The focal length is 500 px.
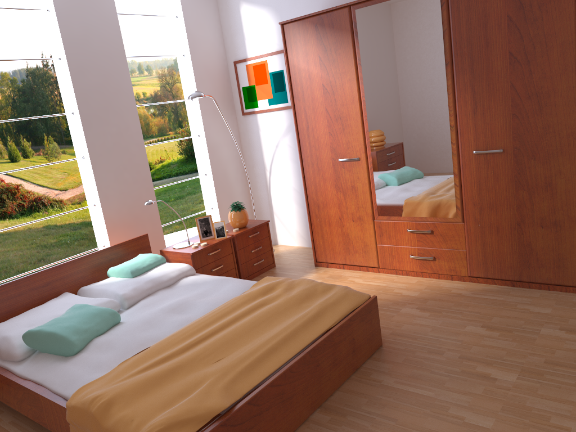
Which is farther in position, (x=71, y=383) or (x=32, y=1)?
(x=32, y=1)

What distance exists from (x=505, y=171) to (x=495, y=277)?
722 millimetres

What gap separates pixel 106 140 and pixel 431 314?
8.87ft

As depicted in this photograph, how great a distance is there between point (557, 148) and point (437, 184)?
76 cm

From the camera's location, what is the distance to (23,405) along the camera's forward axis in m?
2.42

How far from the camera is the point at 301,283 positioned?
2956 millimetres

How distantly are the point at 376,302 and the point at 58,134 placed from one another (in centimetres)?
442

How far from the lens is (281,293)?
2827 mm

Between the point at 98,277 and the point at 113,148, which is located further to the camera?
the point at 113,148

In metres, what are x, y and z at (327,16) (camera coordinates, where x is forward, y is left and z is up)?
(3.58, -0.28, 1.44)

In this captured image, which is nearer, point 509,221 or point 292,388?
point 292,388

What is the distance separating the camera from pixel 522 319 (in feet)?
9.31

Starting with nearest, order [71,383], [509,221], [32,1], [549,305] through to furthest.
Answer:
[71,383] → [549,305] → [509,221] → [32,1]

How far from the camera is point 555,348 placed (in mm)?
2499

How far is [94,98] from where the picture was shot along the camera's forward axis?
3.79 metres

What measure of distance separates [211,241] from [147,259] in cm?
55

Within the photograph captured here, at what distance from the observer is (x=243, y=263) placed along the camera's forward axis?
162 inches

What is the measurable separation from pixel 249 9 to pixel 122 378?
3.54 meters

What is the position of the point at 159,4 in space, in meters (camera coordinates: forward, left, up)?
(6.11, 1.57, 2.59)

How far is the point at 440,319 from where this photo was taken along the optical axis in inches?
117

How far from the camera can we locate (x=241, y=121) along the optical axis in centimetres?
496

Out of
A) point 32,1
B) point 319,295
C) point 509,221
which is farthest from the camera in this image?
point 32,1

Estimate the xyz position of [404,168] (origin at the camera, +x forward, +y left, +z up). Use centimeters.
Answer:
(352, -82, 34)
